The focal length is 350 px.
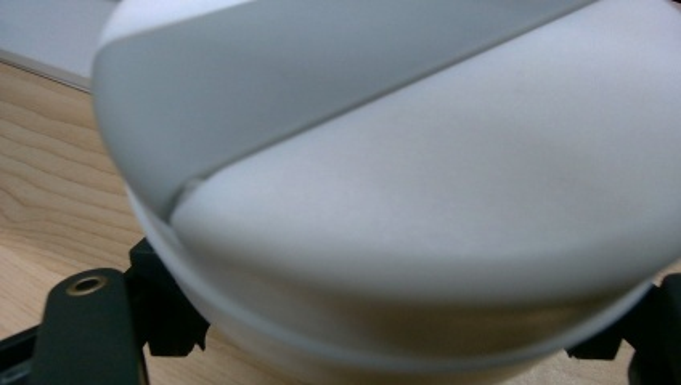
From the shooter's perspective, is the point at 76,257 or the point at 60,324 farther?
the point at 76,257

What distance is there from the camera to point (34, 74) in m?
0.224

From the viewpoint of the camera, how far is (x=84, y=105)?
0.683 ft

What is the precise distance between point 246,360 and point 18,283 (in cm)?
10.1

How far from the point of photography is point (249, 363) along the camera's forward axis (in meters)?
0.126

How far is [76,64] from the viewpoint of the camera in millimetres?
205

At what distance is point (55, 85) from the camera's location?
218 millimetres

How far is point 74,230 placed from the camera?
0.515 ft

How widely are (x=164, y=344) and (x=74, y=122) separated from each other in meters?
0.183

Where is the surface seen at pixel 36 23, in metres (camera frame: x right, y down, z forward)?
(-0.203, -0.113, 0.233)

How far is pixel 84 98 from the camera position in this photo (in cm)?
21.1

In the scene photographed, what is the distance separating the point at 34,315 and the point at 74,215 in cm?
4.6

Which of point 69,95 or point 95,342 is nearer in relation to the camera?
point 95,342

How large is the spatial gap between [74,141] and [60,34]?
90 mm

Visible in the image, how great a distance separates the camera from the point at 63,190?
0.170 meters

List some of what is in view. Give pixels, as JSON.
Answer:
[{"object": "container", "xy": [402, 178]}]

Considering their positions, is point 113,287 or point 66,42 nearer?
point 113,287

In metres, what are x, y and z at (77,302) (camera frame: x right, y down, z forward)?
(-0.046, 0.019, 0.060)
